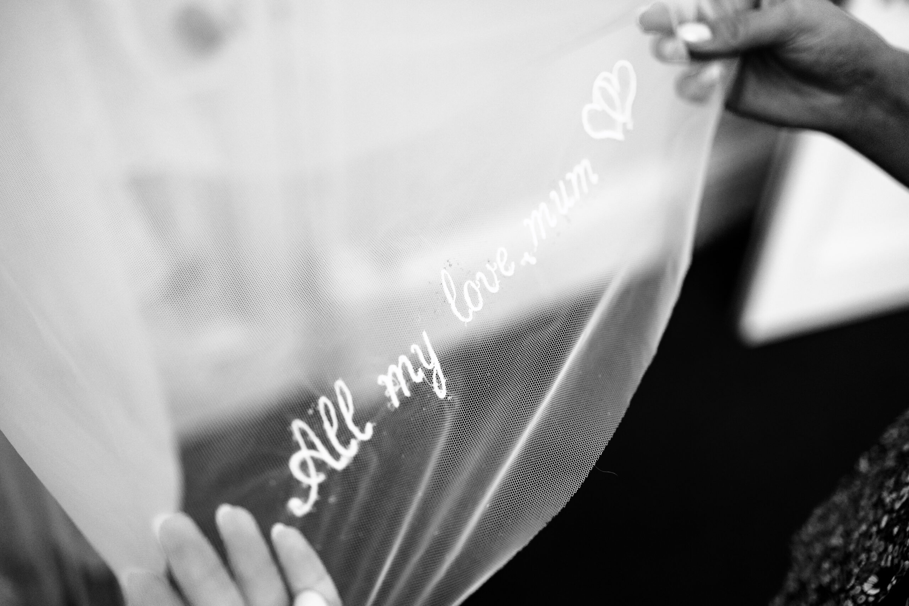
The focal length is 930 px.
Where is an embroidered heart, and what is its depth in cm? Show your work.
Location: (611, 103)
Opposite edges: (599, 138), (625, 61)
Size in pixels = √((625 − 599)² + (138 − 61)²) = 81 px
Physical size ≈ 3.4 cm
Distance from the camera = focal length × physical size ÷ size in pixels = 930 × 3.4 ÷ 81 = 39.0 cm
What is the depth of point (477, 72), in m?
0.355
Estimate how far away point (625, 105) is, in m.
0.395
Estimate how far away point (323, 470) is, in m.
0.332
